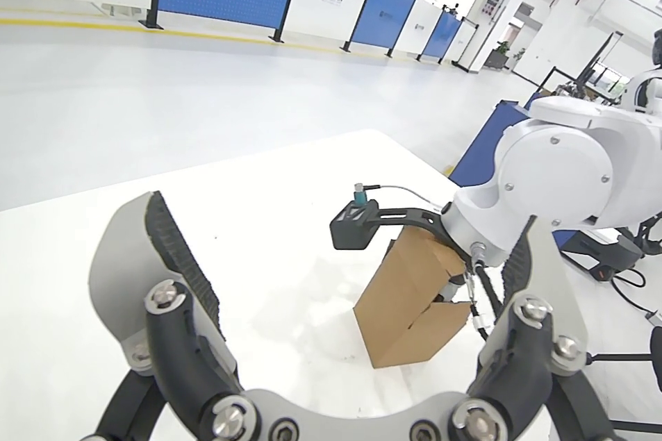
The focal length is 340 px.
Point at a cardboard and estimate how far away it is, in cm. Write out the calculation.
Location: (402, 326)
Endpoints: (371, 279), (454, 334)
Apparent size = √((454 − 371)² + (334 − 279)²) = 100 px
True size ≈ 10.6 cm
Depth = focal length × true size / apparent size = 340 × 10.6 / 100 = 36.0 cm
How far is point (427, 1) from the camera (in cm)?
500.1
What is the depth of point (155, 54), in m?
2.219
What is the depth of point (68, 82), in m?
1.623
